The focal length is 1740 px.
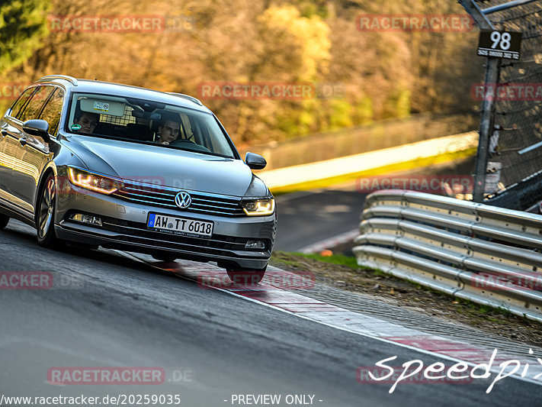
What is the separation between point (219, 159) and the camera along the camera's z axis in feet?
58.5

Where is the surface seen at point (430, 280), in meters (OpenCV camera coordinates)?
(2.01, 0.97, 21.89)

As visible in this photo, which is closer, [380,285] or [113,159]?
[113,159]

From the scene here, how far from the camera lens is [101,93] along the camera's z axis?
18.5 metres

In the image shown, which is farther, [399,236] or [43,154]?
[399,236]

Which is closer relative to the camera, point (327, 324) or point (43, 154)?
point (327, 324)

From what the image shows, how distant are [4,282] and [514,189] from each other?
1233 centimetres

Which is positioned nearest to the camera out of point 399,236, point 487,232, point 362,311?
point 362,311

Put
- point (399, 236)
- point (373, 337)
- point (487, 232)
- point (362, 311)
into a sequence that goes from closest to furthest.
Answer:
point (373, 337) → point (362, 311) → point (487, 232) → point (399, 236)

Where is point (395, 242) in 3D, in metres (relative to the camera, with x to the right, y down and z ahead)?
(1.72, 0.54, 24.11)

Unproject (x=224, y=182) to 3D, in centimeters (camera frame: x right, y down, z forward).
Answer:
(-44, -20, 1638)

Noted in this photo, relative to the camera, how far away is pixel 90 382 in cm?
976

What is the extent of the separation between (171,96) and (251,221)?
13.0 feet

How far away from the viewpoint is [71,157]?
16.1m

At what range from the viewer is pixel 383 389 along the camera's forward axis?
10913 mm

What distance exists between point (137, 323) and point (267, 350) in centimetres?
96

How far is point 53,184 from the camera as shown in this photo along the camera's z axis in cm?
1628

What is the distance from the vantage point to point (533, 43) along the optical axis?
2465cm

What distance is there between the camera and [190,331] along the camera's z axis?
12.2 meters

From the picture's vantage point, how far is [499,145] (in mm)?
22934

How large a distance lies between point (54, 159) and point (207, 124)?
3098 mm

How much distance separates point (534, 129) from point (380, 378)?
1383 centimetres

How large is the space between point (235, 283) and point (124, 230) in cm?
248
